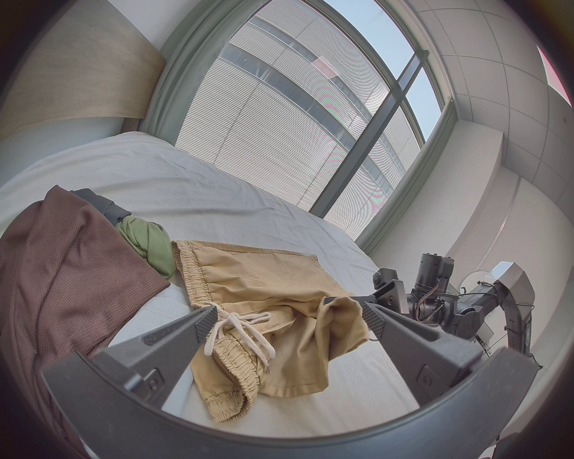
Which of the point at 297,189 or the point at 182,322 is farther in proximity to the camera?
the point at 297,189

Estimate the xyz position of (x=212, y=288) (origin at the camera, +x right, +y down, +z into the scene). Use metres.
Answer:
(-0.105, 0.084, 0.198)

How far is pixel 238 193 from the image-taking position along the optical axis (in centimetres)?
73.8

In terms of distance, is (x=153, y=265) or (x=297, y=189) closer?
(x=153, y=265)

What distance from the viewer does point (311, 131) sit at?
114.6 centimetres

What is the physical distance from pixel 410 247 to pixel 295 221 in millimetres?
1710

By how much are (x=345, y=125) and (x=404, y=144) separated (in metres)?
0.915

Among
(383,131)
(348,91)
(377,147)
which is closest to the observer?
(348,91)

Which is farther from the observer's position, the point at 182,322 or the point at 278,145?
the point at 278,145

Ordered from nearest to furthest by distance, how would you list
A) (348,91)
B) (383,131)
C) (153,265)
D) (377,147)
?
(153,265) → (348,91) → (383,131) → (377,147)

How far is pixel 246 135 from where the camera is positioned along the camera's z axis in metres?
0.999

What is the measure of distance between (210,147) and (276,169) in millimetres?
539

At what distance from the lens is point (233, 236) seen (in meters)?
0.413

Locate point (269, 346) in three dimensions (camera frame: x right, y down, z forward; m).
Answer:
(-0.020, 0.140, 0.156)

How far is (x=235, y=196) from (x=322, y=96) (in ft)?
3.691

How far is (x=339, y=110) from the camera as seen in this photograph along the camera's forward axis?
111.3 centimetres

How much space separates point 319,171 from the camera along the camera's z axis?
4.518 feet

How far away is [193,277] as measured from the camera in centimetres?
20.1

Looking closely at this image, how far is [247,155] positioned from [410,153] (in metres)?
2.005

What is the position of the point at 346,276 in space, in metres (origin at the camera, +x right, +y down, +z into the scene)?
(0.260, 0.204, 0.624)

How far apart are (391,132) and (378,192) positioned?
0.707 meters

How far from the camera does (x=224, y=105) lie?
0.829 m

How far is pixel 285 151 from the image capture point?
3.838 feet
